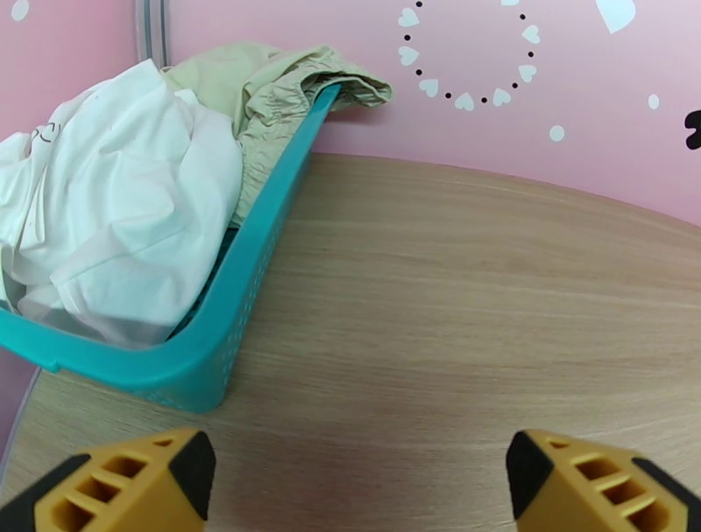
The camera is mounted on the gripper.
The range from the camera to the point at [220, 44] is 14in.
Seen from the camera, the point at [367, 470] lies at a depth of 7in.
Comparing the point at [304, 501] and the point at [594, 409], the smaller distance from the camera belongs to the point at [304, 501].
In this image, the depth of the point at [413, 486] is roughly 6in.
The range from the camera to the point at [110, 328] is 7in.
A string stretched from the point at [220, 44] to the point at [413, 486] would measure 18in.
